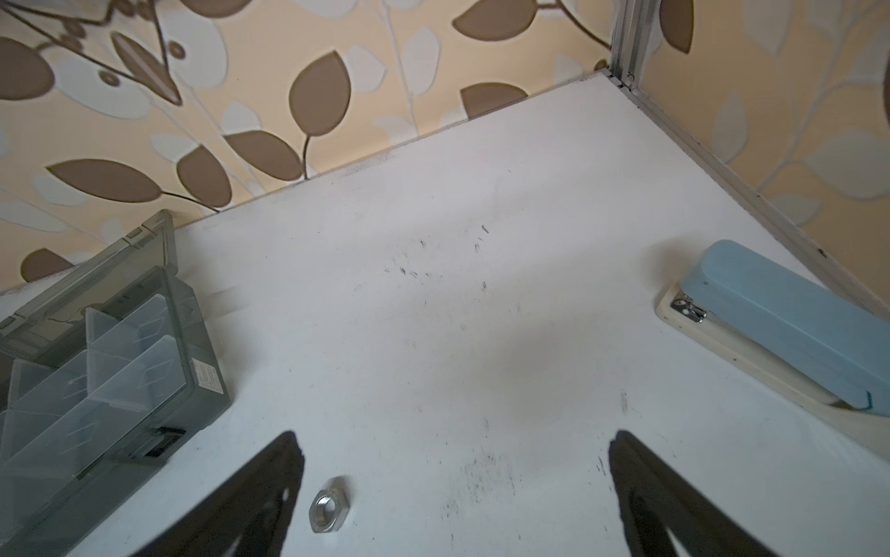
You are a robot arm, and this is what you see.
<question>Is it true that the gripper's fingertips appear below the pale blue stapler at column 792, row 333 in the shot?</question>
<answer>yes</answer>
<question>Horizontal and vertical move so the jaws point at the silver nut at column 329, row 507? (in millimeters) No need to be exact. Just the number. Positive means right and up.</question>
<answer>-94, -165</answer>
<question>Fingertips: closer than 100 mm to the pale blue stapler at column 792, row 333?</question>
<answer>no</answer>
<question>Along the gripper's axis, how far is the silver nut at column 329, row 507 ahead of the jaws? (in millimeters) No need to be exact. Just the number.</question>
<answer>73</answer>
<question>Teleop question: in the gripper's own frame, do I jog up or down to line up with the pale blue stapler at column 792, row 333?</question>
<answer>down</answer>
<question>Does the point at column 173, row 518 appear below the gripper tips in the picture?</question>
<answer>yes</answer>
